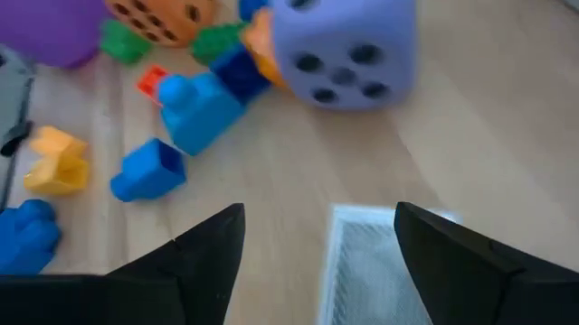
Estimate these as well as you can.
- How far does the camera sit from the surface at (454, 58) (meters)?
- Estimated at 0.199 m.
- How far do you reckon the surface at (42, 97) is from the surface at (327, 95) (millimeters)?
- Looks like 452 mm.
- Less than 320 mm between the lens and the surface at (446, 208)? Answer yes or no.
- Yes
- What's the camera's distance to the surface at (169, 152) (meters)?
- The camera is 0.248 m from the surface at (169, 152).
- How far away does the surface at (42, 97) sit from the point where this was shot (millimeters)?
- 423 mm from the camera.
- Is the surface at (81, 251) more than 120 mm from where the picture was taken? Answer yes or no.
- Yes
